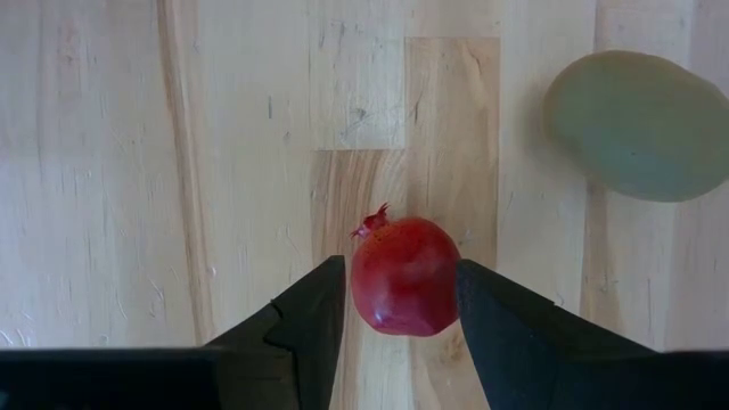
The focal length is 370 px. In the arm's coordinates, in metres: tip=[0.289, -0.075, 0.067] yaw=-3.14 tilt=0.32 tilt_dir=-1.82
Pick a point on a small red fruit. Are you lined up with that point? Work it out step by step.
Small red fruit: pixel (403, 276)
Spot straight below the gripper: (391, 259)
Offset right in the image ≈ 0.004 m
Offset up in the image ≈ -0.006 m
Image right, in the arm's axes = (cos(yaw), sin(yaw)) = (cos(-3.14), sin(-3.14)) = (-1.000, -0.002)
Image up, in the arm's axes = (-sin(yaw), cos(yaw)) = (0.002, -1.000)
Move = offset right × image right + offset up × image up = 0.004 × (-1.000, -0.002) + (-0.006) × (0.002, -1.000) = (-0.004, 0.006) m
Target = tip + move = (0.289, -0.075) + (-0.004, 0.006) = (0.285, -0.069) m
Distance to move = √((-0.004)² + 0.006²) = 0.007 m
Lined up (within 0.02 m)? 0.007 < 0.02, so yes
